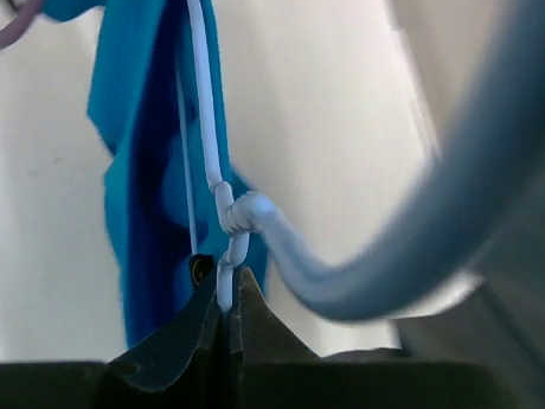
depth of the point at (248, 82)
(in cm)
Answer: Approx. 59.6 centimetres.
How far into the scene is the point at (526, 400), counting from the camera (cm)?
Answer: Approx. 21.1 centimetres.
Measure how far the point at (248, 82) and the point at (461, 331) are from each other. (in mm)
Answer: Approx. 421 millimetres.
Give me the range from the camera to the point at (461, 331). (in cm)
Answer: Approx. 26.8 centimetres.
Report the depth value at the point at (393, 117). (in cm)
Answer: Approx. 67.7 centimetres.
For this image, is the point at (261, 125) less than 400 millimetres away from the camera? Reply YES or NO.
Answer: NO.
